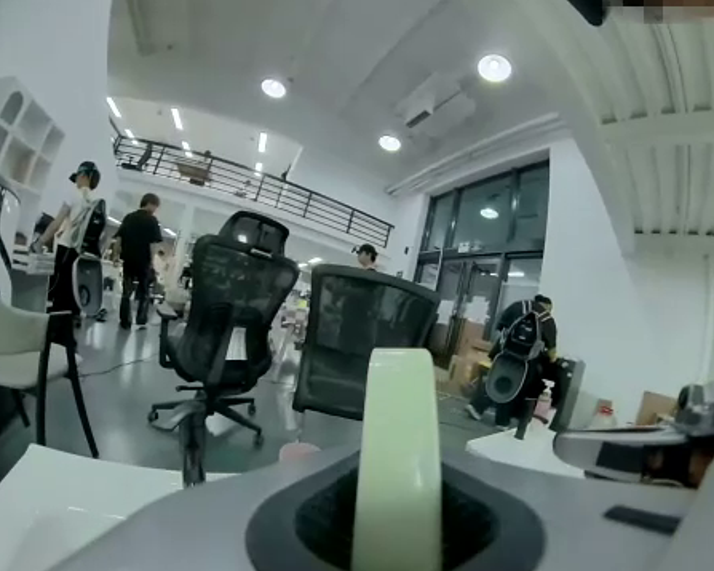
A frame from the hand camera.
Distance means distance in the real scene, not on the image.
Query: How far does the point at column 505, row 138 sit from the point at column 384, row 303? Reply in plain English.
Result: The direct distance between the point at column 384, row 303 and the point at column 505, row 138 works out to 5.21 meters.
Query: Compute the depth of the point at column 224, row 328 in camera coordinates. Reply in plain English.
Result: The point at column 224, row 328 is at a depth of 1.07 meters.
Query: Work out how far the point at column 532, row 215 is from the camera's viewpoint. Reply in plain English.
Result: The distance from the camera to the point at column 532, row 215 is 3.89 meters.
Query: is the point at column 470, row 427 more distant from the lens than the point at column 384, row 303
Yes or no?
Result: yes
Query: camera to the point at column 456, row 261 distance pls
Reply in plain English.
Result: The estimated depth of the point at column 456, row 261 from the camera is 5.33 meters.
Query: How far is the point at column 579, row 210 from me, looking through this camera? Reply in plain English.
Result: The point at column 579, row 210 sits 2.75 meters from the camera.
